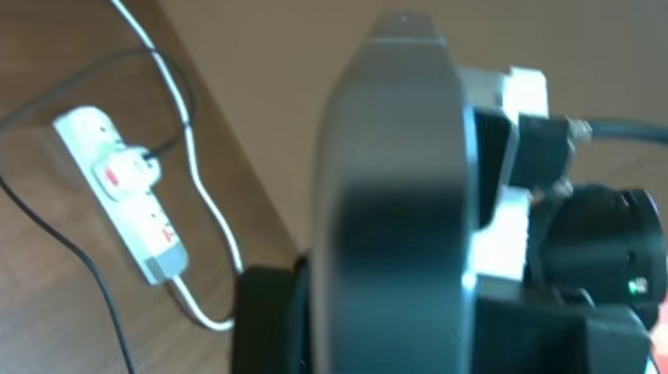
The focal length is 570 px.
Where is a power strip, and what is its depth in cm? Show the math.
Location: (120, 172)
Endpoints: (84, 108), (182, 270)
Apparent size = sqrt((182 - 84)**2 + (270 - 108)**2) = 189 px
Actual size ~ 20.1 cm
Depth = focal length * actual size / apparent size = 570 * 20.1 / 189 = 60.6 cm
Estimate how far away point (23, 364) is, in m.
0.464
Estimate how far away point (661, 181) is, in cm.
81.4
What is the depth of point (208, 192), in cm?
78.8
